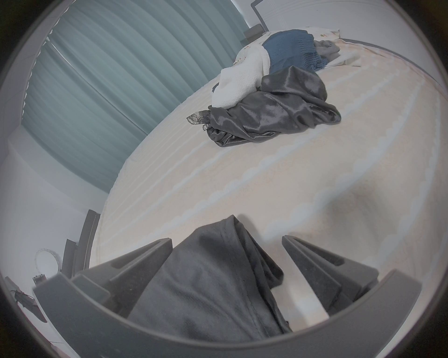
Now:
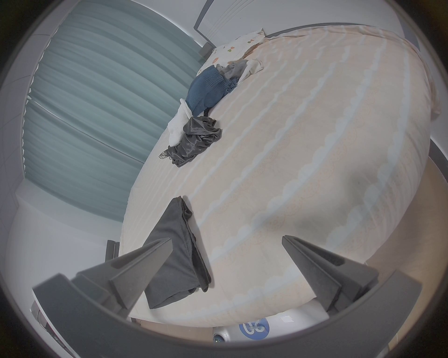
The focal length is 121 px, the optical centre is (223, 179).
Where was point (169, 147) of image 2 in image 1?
[212, 108]
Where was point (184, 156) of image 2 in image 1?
[249, 129]
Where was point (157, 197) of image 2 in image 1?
[161, 187]
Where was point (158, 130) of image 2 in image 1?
[174, 102]
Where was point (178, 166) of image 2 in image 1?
[222, 144]
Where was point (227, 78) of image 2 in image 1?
[319, 54]
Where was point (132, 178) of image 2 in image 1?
[130, 149]
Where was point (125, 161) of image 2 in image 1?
[127, 128]
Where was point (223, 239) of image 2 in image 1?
out of view
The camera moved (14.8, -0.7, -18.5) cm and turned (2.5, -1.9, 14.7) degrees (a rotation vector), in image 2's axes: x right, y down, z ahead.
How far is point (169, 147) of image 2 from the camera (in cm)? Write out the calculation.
Same point in image 1: (212, 108)
Lens distortion: too large to triangulate
Depth ≈ 40.8 cm
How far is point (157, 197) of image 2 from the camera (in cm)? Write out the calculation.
Same point in image 1: (161, 187)
Lens distortion: too large to triangulate
Depth ≈ 47.2 cm
